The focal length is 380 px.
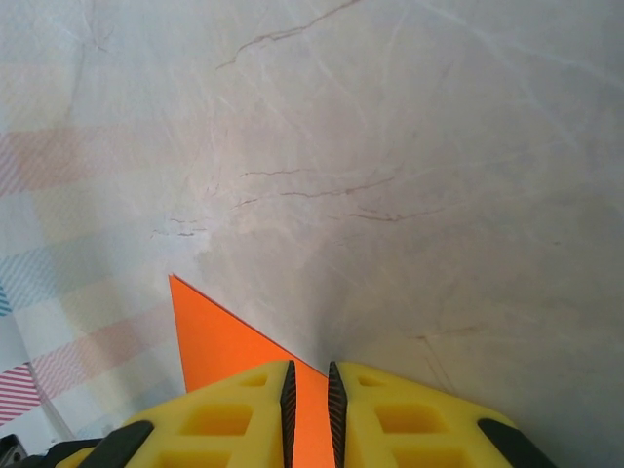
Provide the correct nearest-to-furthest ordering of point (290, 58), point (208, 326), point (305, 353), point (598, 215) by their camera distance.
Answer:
point (598, 215) → point (290, 58) → point (305, 353) → point (208, 326)

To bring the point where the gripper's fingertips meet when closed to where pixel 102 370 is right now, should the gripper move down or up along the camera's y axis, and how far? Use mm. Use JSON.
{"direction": "down", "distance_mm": 57}

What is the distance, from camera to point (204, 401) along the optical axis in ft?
0.227

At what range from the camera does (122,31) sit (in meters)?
0.110

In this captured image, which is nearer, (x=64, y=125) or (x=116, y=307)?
(x=64, y=125)

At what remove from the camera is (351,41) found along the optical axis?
0.063 metres

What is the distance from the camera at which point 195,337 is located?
14.0cm

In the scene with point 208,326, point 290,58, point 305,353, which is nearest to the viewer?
point 290,58

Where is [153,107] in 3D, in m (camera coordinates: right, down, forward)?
(-0.045, -0.037, 0.111)

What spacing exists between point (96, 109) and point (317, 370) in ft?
0.395

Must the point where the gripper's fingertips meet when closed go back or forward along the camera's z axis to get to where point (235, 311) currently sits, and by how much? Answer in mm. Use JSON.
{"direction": "forward", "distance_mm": 22}

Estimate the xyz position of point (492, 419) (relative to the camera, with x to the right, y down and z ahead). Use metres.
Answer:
(0.030, 0.030, 0.062)

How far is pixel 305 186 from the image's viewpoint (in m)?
0.080

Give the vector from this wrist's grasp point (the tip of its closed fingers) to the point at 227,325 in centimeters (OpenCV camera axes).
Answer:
(-2.6, -0.7, 2.7)

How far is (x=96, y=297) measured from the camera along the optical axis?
215mm

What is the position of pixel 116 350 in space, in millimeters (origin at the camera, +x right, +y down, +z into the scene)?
(-110, 66, 220)

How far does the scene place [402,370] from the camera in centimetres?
7.8

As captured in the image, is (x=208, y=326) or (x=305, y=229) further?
(x=208, y=326)

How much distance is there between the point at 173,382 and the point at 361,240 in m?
0.137

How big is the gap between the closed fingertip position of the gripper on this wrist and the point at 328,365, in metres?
0.005

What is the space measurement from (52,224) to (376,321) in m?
0.230

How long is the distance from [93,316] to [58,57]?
0.492ft

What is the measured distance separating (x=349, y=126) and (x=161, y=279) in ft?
0.347

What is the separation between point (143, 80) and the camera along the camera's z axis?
0.111 meters

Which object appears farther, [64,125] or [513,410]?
[64,125]

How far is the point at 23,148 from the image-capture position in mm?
224
